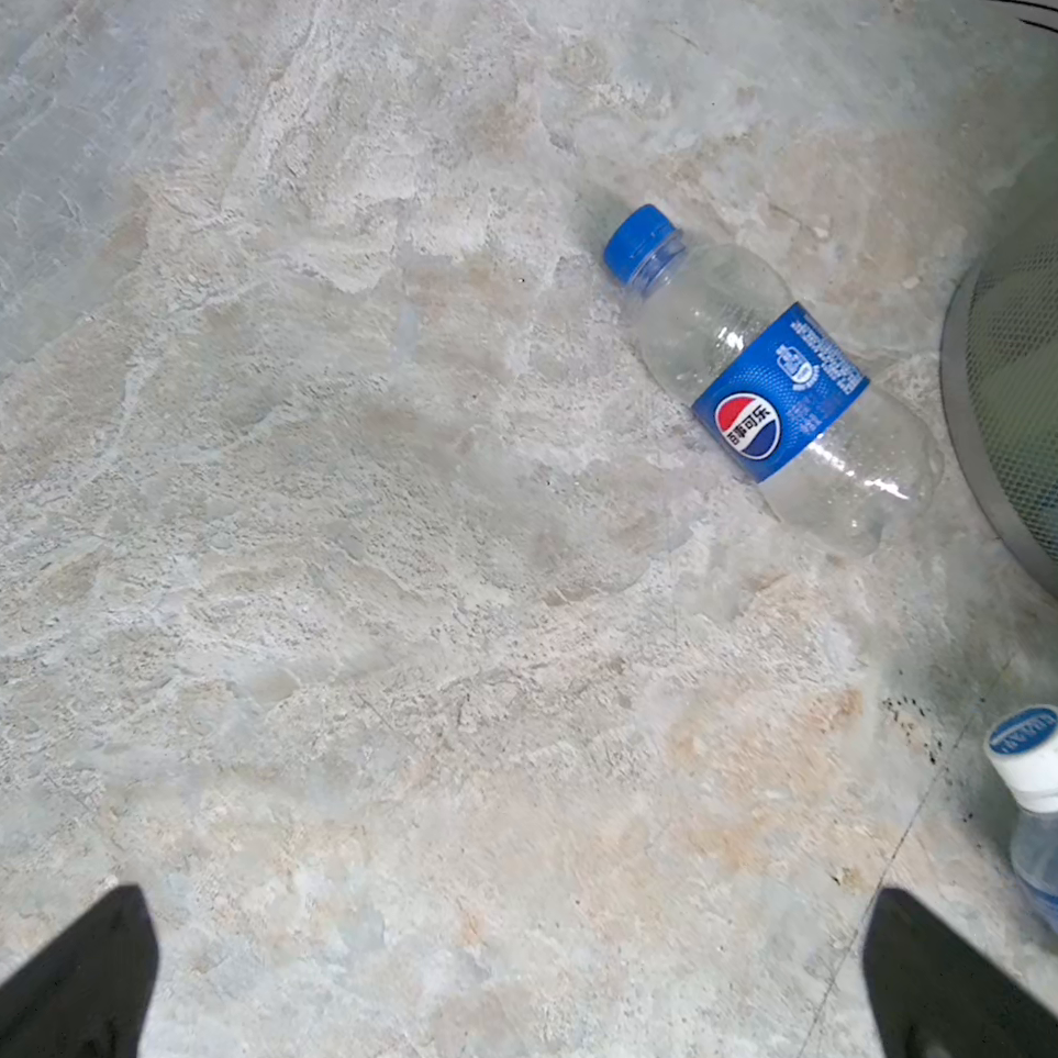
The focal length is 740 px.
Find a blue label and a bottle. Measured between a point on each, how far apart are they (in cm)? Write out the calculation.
Blue label: pixel (791, 386), depth ≈ 27.9 cm
Bottle: pixel (843, 459), depth ≈ 27.8 cm
Gap in the image plane ≈ 3.2 cm
Depth gap = 27.9 - 27.8 = 0.1 cm
Distance = √(gap in the image plane² + depth gap²) = √(3.2² + 0.1²) = 3.2 cm
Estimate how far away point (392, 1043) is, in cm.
24.2
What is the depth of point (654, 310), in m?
0.303
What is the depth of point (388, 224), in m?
0.321
